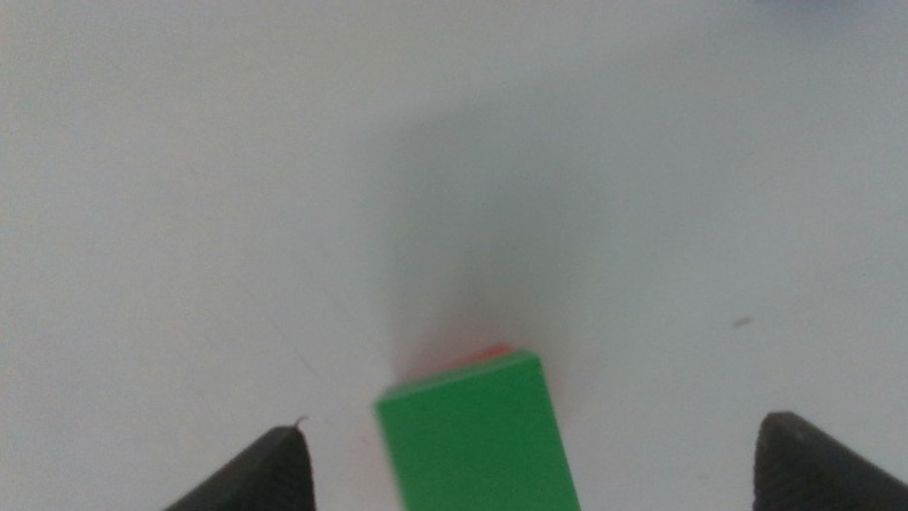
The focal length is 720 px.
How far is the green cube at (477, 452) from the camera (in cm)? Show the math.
Actual span ≈ 4.8 cm
Endpoints: (395, 477), (558, 429)
Span in pixels = √((558 - 395)² + (477 - 429)²) = 170 px
Depth = focal length × actual span / span in pixels = 720 × 4.8 / 170 = 20.3 cm
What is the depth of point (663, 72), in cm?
31.8
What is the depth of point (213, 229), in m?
0.30
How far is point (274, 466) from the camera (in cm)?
10.2
